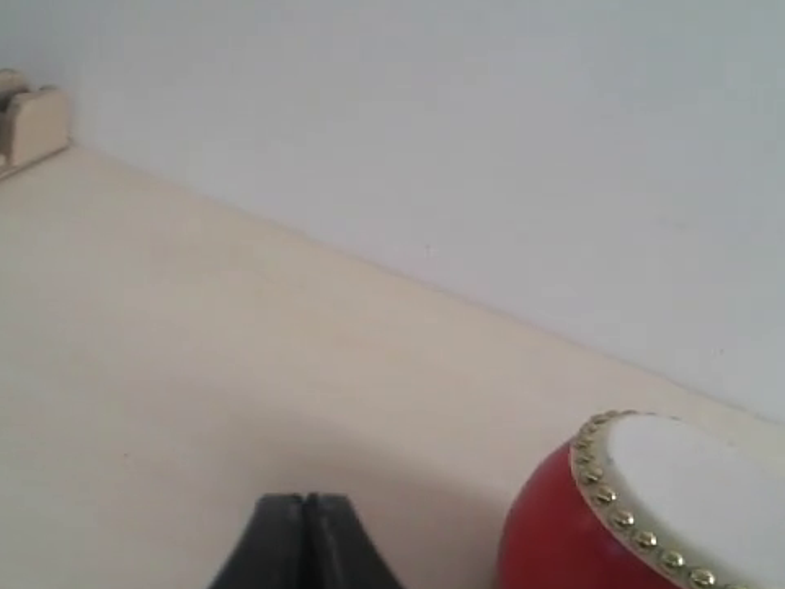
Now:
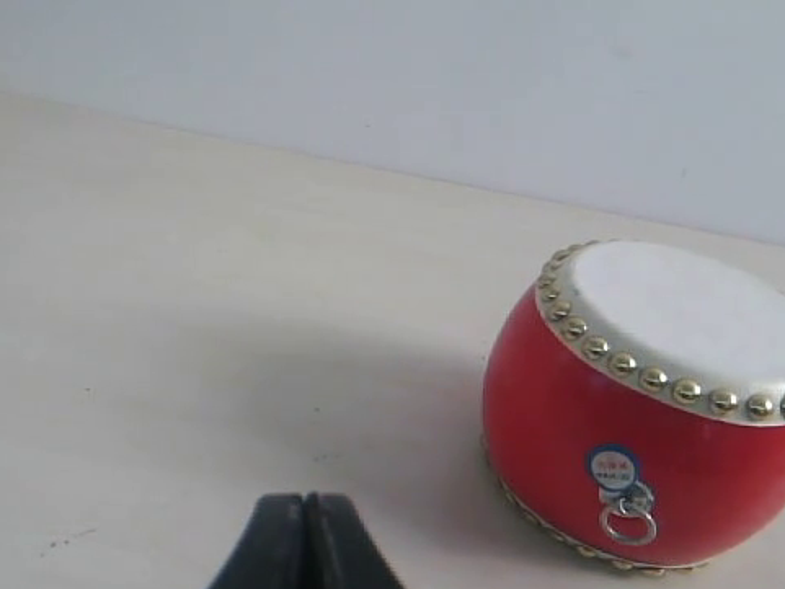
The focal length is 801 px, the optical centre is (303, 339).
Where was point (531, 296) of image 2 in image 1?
[565, 452]
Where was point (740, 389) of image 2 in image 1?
[753, 588]
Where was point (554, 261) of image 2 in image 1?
[591, 424]
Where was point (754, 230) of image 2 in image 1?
[782, 417]
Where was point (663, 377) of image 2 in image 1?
[681, 561]
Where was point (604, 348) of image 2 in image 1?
[629, 521]
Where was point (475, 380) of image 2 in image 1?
[495, 521]
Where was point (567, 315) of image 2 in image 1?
[597, 481]
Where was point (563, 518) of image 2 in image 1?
out of view
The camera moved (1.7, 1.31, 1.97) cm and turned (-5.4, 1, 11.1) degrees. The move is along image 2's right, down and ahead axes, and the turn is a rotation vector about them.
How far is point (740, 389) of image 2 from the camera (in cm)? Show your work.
Same point in image 1: (753, 588)
Lens distortion: small
Corrected for the turn = (753, 588) rotated by (5.4, -1, -11.1) degrees = (758, 419)
Parallax in y = 419 - 389 = 30 px
Pixels from centre = 419 - 339 = 80 px
Depth = (focal length * move down - pixels from centre * move ahead) / parallax = (801 * 1.31 - 80 * 1.97) / 30 = (1049.31 - 157.6) / 30 = 891.71 / 30 = 29.7 cm
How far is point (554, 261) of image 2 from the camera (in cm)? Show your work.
Same point in image 1: (591, 424)
Lens distortion: small
Corrected for the turn = (591, 424) rotated by (5.4, -1, -11.1) degrees = (578, 293)
Parallax in y = 293 - 261 = 32 px
Pixels from centre = 293 - 339 = -46 px
Depth = (focal length * move down - pixels from centre * move ahead) / parallax = (801 * 1.31 - (-46) * 1.97) / 32 = (1049.31 - (-90.62)) / 32 = 1139.93 / 32 = 35.6 cm
